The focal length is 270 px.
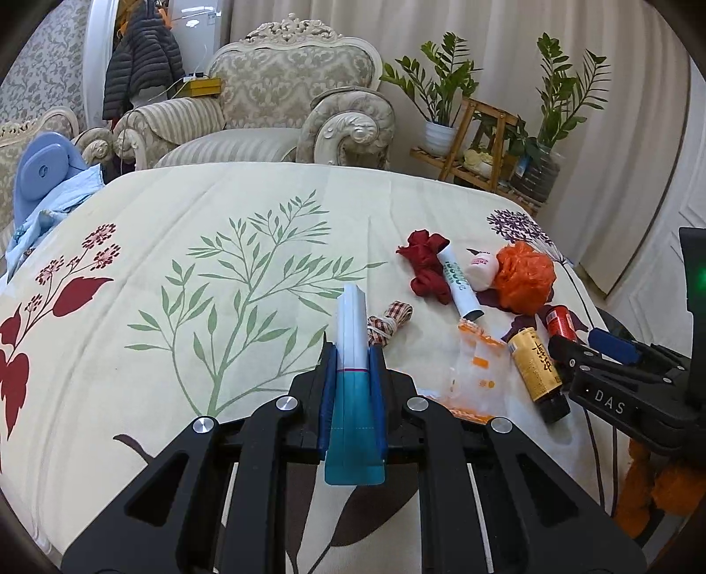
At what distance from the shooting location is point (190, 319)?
16.4cm

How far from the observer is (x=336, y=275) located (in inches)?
8.39

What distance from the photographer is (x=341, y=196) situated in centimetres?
31.4

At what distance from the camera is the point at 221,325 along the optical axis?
6.52 inches

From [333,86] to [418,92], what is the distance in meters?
0.57

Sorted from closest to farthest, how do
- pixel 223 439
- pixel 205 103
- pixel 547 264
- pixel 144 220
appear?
pixel 223 439 < pixel 547 264 < pixel 144 220 < pixel 205 103

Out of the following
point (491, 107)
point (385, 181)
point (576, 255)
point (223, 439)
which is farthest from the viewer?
point (576, 255)

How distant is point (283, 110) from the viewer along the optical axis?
1.25 metres

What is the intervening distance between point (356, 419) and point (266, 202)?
0.859ft

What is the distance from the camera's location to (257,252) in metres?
0.22

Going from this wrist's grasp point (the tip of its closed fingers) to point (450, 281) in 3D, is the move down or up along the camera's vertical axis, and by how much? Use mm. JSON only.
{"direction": "up", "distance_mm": 38}

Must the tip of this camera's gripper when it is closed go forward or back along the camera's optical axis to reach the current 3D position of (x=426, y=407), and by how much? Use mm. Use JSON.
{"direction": "back", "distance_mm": 56}

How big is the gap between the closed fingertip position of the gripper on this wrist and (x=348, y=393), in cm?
3.0

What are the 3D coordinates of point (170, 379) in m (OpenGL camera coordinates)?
(-0.111, -0.057, -0.130)

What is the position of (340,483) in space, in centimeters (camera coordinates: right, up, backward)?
(-0.5, -7.6, -8.4)

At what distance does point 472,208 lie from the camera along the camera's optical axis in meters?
0.34

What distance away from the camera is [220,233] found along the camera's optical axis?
0.783 ft

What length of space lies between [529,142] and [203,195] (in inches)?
37.98

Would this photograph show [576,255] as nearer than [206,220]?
No

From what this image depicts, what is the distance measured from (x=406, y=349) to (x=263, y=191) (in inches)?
10.09

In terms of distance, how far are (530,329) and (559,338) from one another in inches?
1.09

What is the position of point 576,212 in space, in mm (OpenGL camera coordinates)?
(1328, 435, -1182)

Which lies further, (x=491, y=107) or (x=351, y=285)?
(x=491, y=107)

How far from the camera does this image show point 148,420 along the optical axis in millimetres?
108

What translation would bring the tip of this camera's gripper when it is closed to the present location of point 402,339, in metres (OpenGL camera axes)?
(0.032, -0.001, -0.044)

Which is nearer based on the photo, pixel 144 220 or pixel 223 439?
pixel 223 439

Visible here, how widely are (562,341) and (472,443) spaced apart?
5.67 inches
